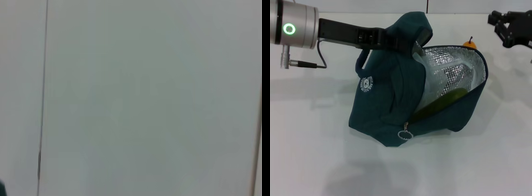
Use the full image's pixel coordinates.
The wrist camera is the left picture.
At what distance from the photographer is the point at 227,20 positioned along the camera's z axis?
0.405 meters

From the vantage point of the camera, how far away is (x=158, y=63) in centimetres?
46.9

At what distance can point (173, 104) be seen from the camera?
456 millimetres

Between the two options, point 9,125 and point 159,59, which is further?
point 9,125

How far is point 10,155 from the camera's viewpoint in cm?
71.0

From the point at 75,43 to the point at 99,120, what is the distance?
0.118 meters

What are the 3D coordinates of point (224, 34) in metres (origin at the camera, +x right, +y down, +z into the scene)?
(0.092, -0.063, 0.407)

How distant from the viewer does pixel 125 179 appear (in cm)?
52.3

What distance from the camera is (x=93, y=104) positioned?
55.6 centimetres

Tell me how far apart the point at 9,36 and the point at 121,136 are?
1.046ft

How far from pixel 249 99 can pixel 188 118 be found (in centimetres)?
7.4

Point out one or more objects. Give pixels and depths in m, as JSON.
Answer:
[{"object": "white panelled wall", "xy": [163, 108], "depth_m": 0.467}]

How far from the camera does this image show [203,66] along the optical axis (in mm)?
426

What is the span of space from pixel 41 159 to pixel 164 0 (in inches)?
13.35

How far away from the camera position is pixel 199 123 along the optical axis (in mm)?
433

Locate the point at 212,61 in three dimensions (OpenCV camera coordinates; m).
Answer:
(0.083, -0.038, 0.418)

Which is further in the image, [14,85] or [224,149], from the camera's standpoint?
[14,85]
